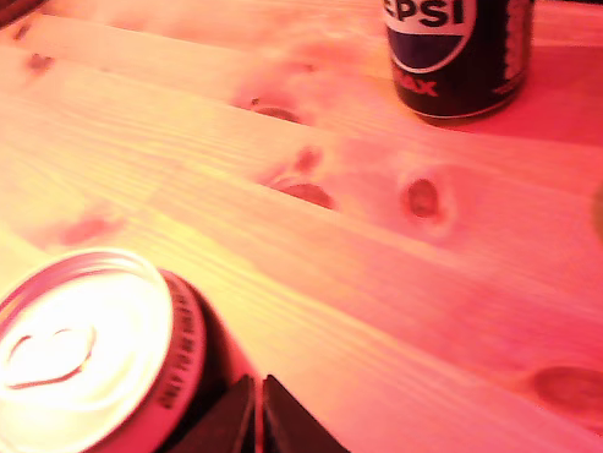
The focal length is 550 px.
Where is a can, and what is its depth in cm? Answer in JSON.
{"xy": [459, 33], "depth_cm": 23.8}
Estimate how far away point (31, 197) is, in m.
0.362
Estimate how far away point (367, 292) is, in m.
0.241
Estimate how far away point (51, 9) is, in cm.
52.6
